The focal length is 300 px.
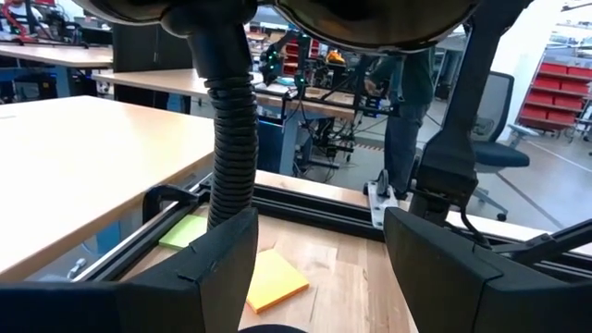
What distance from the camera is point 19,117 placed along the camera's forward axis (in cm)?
84.1

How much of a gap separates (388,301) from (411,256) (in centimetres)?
30.4

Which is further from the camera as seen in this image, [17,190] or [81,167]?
[81,167]

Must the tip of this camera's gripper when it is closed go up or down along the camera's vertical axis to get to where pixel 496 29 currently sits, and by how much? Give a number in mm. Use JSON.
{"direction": "up", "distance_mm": 205}

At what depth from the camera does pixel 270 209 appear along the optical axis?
0.490m

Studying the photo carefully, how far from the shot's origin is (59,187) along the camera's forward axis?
1.713ft

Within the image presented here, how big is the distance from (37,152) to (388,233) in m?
0.805

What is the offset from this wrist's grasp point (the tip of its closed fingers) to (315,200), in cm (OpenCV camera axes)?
(2.1, 3.6, 41.6)

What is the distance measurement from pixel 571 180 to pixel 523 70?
151.4cm

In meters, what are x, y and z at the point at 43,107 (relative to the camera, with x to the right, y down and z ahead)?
(-0.828, -0.199, 0.966)

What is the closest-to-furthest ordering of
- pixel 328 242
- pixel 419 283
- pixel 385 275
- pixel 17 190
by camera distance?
pixel 419 283
pixel 385 275
pixel 328 242
pixel 17 190

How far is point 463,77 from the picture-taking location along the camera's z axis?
41.1cm

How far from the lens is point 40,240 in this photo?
0.392 m

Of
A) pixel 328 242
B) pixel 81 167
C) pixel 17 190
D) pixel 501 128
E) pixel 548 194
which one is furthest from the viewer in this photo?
pixel 548 194

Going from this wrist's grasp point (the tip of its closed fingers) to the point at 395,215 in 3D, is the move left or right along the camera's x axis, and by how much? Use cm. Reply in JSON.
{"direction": "right", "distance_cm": 2.2}

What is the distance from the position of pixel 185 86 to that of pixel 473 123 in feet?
5.925

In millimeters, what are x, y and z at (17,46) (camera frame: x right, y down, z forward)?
(-2204, -959, 2333)

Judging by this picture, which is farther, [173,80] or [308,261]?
[173,80]

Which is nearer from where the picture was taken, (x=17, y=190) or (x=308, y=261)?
(x=308, y=261)

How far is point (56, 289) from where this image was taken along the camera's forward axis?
0.115ft

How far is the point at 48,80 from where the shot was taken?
8.581 ft

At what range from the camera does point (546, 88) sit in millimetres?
4544

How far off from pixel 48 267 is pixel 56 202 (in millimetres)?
139

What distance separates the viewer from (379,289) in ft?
1.207

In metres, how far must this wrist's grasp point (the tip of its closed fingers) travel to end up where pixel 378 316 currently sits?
0.272

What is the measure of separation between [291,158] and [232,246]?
2.074 m

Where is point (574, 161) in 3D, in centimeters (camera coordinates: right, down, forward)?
(377.8, -10.2, 404.1)
